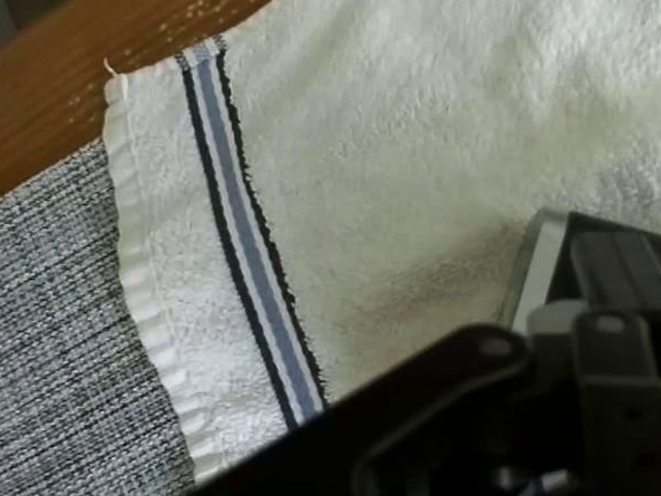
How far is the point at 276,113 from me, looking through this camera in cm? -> 27.6 cm.
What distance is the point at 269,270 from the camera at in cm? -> Depth: 27.5 cm.
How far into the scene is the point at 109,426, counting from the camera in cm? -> Depth: 29.8 cm.
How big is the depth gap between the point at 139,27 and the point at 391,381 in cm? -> About 19.7 cm.
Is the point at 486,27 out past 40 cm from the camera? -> No
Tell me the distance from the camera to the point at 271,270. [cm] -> Estimated at 27.5 cm.
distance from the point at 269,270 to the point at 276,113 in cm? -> ~5.2 cm
